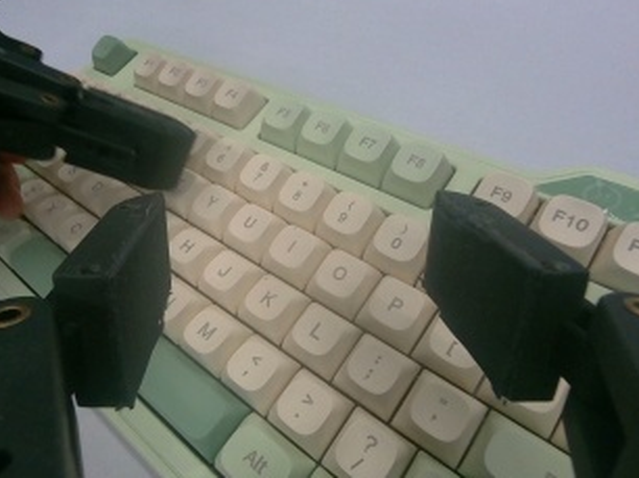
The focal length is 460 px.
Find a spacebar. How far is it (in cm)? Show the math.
Pixel: (184, 395)
Opposite edges: (168, 422), (209, 374)
Apparent span = sqrt((209 - 168)^2 + (422 - 374)^2) = 63 px
Physical span: about 1.7 cm
Depth = focal length * physical span / apparent span = 460 * 1.7 / 63 = 12.4 cm
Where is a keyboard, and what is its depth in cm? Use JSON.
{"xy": [314, 378], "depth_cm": 12.6}
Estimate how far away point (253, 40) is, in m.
0.283
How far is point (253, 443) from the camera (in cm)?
12.0
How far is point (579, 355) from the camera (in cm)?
6.6
